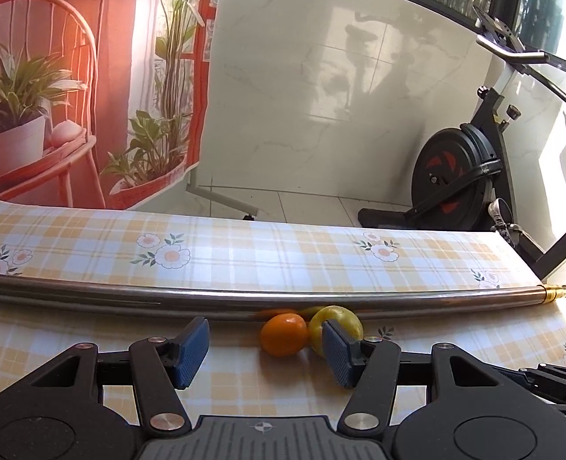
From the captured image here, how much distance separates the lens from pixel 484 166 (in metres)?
0.975

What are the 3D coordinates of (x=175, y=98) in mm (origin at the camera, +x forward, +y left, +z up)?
(883, 311, 391)

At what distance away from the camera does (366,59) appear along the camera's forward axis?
46.94 inches

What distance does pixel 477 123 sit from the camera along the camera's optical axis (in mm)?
1037

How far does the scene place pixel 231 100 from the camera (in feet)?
3.936

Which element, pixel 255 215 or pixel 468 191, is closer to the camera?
pixel 468 191

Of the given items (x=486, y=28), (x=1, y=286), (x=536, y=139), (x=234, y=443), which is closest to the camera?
(x=234, y=443)

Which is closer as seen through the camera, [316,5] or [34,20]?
[34,20]

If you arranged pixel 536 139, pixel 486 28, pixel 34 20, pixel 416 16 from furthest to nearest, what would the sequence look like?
pixel 416 16 > pixel 536 139 > pixel 486 28 > pixel 34 20

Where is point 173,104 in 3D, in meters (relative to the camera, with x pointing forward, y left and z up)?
(0.887, 0.317, 0.373)

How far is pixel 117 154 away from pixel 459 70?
56.52 inches

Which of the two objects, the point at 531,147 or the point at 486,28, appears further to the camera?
the point at 531,147

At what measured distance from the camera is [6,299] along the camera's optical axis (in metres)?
0.221

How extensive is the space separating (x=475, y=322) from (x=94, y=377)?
0.400m

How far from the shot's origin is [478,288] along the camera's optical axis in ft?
1.312

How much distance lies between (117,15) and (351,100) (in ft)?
3.251

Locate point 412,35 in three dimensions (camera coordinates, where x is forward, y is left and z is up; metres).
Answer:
(1.138, -0.555, 0.822)

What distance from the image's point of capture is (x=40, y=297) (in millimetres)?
232

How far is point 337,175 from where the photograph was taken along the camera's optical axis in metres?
1.499

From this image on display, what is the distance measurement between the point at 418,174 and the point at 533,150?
0.537 metres

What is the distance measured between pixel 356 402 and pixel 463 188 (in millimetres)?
1222

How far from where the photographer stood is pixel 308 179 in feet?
4.877

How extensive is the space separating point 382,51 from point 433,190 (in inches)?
23.93
